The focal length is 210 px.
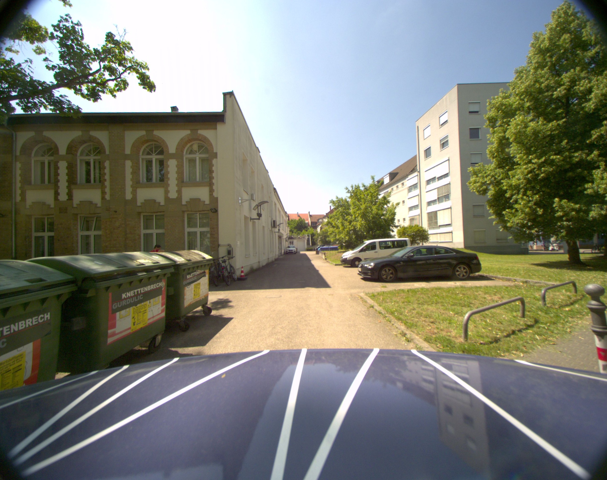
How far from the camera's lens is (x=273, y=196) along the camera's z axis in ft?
80.3

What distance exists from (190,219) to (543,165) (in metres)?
17.3

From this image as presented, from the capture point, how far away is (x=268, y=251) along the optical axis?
1973cm

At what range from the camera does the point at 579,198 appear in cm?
963

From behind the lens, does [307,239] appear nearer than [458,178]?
No

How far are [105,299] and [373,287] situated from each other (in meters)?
7.27

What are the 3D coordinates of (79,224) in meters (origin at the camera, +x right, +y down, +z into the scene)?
(-10.82, -0.85, 10.23)

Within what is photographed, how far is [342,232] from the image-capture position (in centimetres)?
2274

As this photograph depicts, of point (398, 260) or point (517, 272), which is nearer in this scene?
point (398, 260)

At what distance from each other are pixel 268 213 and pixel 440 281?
14991mm

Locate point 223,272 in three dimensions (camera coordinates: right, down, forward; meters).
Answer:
(-3.12, 1.16, 8.23)

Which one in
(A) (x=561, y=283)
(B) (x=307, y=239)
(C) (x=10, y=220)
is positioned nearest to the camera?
(A) (x=561, y=283)

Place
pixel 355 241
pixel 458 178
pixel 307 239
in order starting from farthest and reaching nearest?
pixel 307 239, pixel 458 178, pixel 355 241

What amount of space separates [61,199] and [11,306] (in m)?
12.4

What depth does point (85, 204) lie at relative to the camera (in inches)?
384

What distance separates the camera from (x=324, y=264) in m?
19.0

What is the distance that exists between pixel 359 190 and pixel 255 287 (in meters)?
22.2

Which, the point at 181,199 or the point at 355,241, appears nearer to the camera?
the point at 181,199

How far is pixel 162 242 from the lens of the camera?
10661 millimetres

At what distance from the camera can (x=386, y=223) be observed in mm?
21353

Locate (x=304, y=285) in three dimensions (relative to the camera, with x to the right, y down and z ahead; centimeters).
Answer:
(0, 175, 865)

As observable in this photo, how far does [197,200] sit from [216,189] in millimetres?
1013

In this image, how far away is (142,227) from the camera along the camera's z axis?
1026 cm
